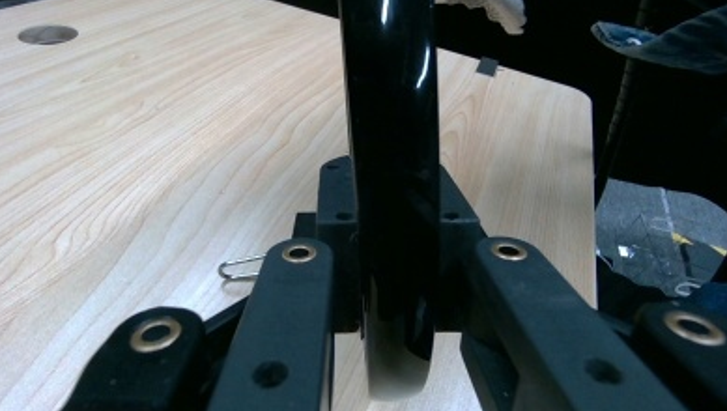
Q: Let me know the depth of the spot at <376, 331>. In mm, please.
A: The camera is 80 millimetres from the spot at <376, 331>.
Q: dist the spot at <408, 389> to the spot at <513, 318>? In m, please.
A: That's roughly 0.034 metres.
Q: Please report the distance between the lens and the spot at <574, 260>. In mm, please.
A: That's 260 millimetres.
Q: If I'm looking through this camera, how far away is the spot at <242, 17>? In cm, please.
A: About 47.9 centimetres.
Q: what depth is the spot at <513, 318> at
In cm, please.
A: Roughly 6.2 centimetres from the viewpoint.
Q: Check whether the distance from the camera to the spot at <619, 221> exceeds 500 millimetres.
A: yes
